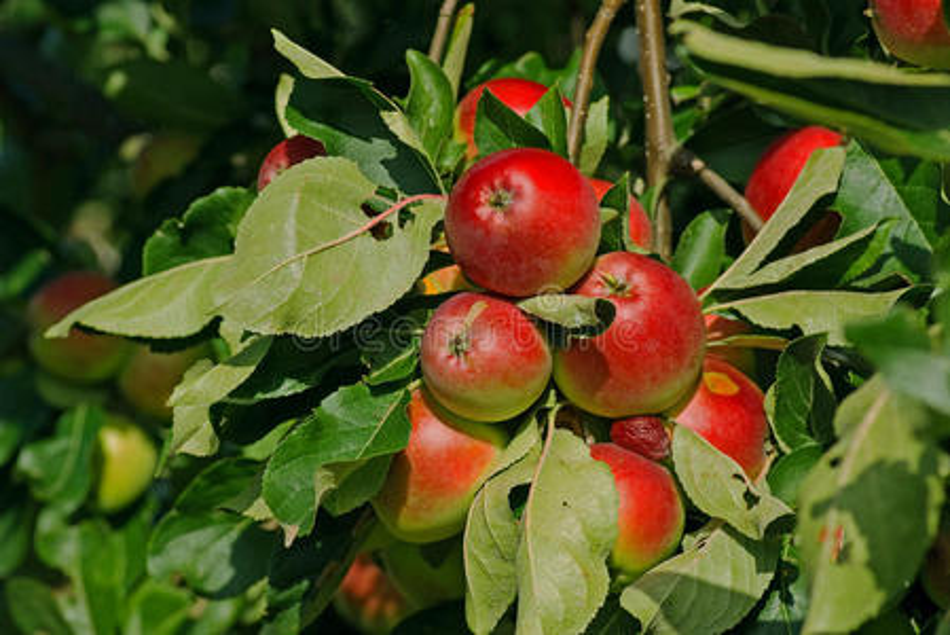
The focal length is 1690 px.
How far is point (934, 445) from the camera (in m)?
0.61
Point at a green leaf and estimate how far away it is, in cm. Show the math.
Pixel: (318, 255)
Edges: (218, 293), (441, 208)
Span in the image = √((441 - 218)² + (293 - 208)²) = 239 px
True span ≈ 10.5 cm
Depth = focal length · true span / span in the image = 1690 · 10.5 / 239 = 74.2 cm
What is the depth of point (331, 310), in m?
0.74
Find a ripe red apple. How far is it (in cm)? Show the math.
Pixel: (635, 341)
Edges: (610, 415), (661, 265)
Span in the image = √((661 - 610)² + (415 - 265)²) = 158 px
True span ≈ 6.9 cm
Depth = focal length · true span / span in the image = 1690 · 6.9 / 158 = 73.8 cm
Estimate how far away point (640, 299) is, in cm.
73.5
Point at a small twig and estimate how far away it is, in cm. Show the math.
Pixel: (716, 185)
Edges: (678, 151), (760, 225)
Span in the image = √((760 - 678)² + (225 - 151)²) = 110 px
True span ≈ 5.6 cm
Depth = focal length · true span / span in the image = 1690 · 5.6 / 110 = 86.0 cm
